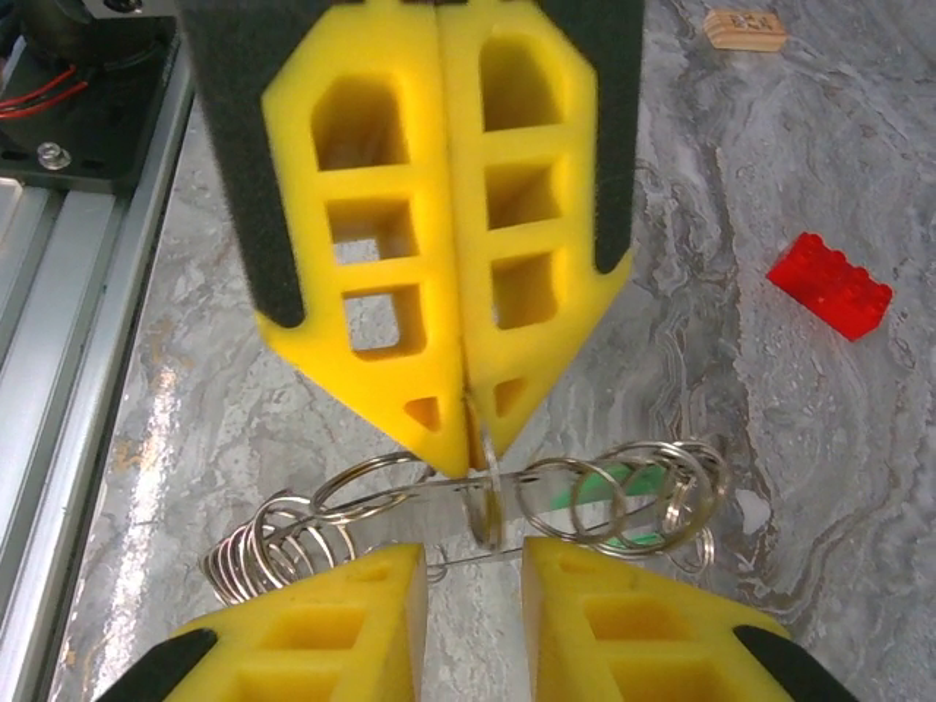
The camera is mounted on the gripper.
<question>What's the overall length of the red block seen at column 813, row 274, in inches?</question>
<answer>2.5</answer>
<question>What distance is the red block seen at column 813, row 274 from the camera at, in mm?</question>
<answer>329</answer>
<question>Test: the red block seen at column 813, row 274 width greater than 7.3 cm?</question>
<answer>no</answer>
